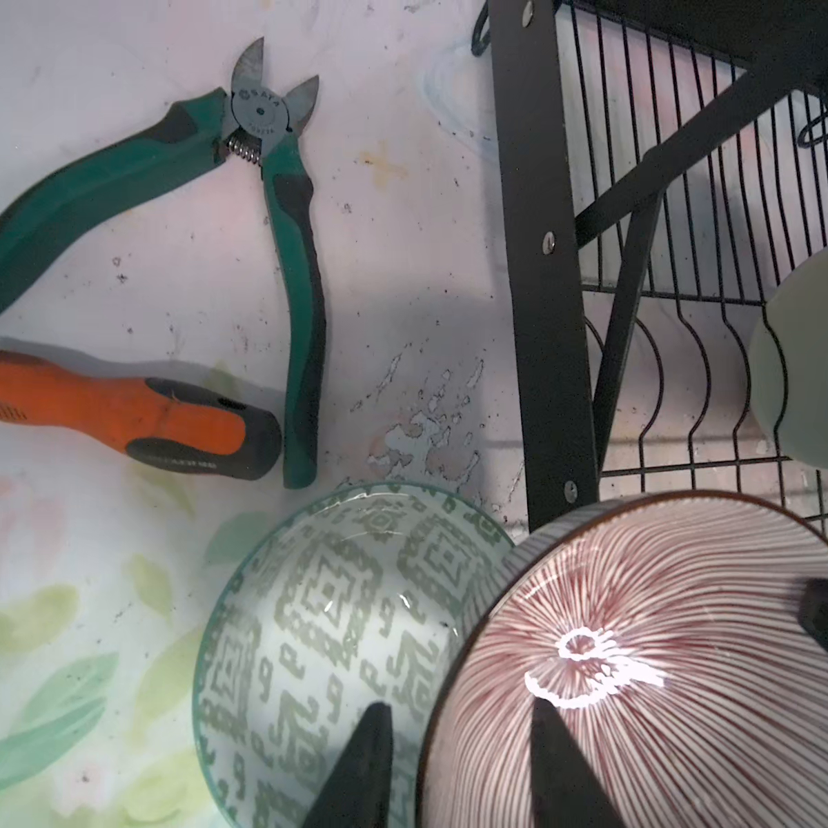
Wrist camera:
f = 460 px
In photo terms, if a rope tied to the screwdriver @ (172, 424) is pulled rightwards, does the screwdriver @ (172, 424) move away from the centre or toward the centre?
toward the centre
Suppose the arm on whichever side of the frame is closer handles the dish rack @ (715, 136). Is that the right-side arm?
yes
